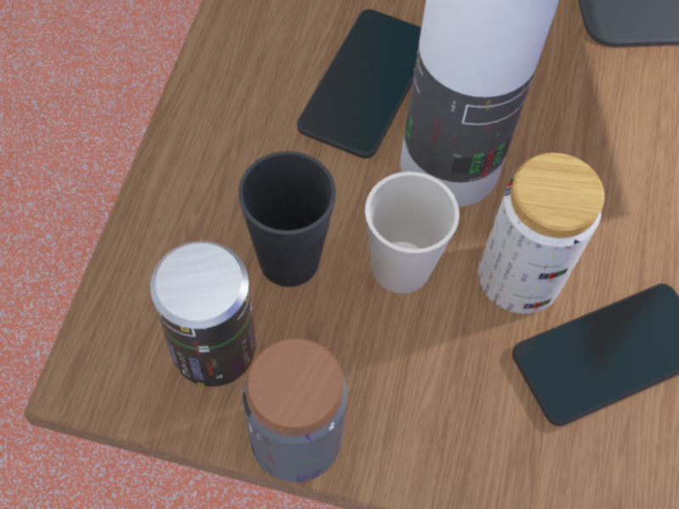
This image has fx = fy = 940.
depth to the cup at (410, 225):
76.5 cm
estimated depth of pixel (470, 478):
69.9 cm
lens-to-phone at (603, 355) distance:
74.0 cm
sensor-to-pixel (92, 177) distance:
180.5 cm
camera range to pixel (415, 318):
75.8 cm
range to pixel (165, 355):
73.6 cm
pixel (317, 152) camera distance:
83.0 cm
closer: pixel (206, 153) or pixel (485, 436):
Pixel (485, 436)
